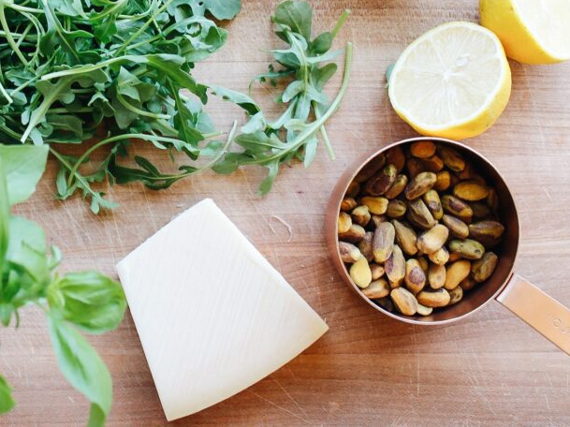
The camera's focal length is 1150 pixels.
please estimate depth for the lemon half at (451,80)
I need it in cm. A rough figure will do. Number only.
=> 54
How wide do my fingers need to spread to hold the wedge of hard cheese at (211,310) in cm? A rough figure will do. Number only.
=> 8
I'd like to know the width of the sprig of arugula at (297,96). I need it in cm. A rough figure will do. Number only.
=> 6
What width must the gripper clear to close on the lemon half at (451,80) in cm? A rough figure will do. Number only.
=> 6
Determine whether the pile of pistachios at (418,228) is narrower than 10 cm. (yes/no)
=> Yes.
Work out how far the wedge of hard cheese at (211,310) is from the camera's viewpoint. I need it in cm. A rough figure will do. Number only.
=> 54
